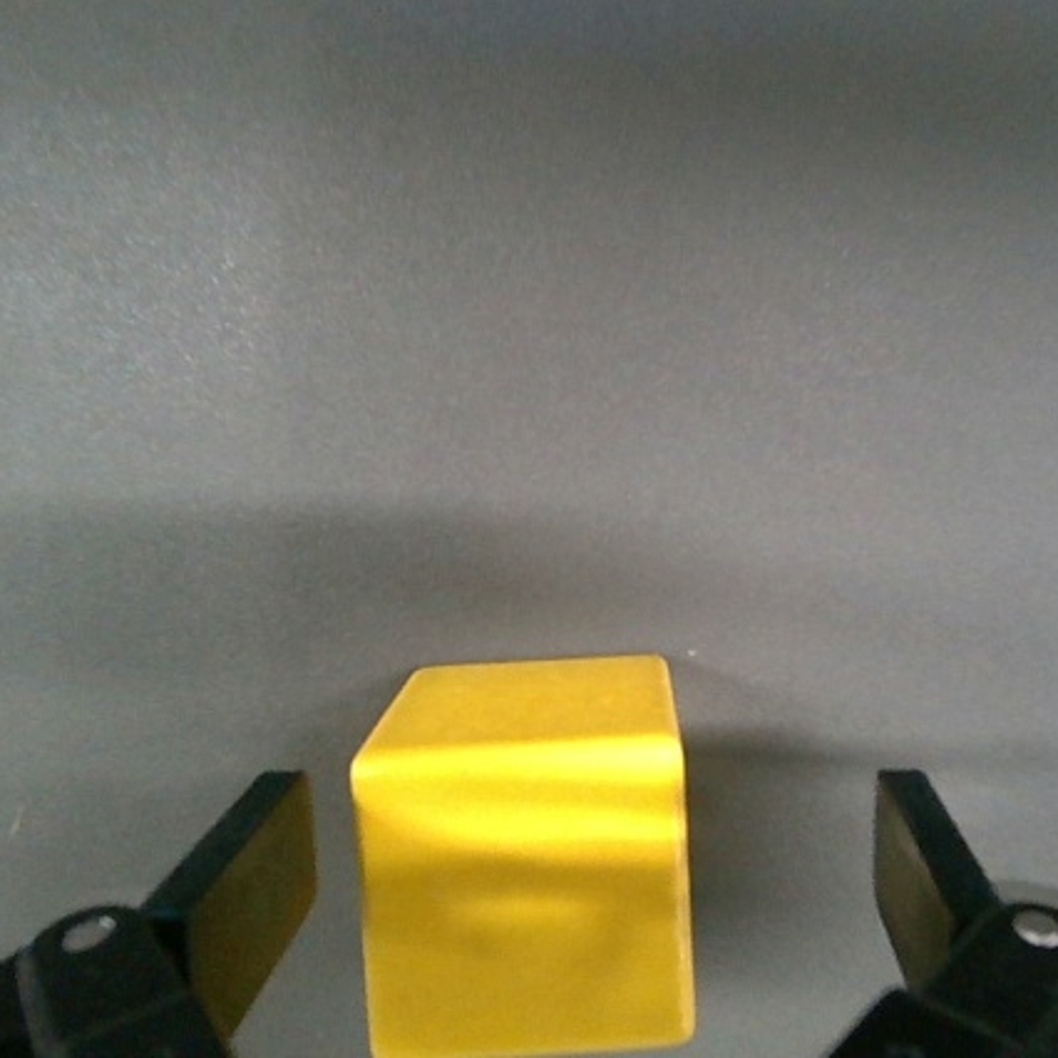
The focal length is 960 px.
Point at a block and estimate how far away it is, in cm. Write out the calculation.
Pixel: (535, 863)
Edges: (360, 868), (690, 850)
Span in pixels = √((690 - 360)² + (868 - 850)²) = 330 px
Physical span ≈ 4.6 cm
Depth = focal length × physical span / span in pixels = 960 × 4.6 / 330 = 13.4 cm
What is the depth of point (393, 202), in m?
0.182
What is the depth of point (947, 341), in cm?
18.7
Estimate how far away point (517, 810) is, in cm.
13.5
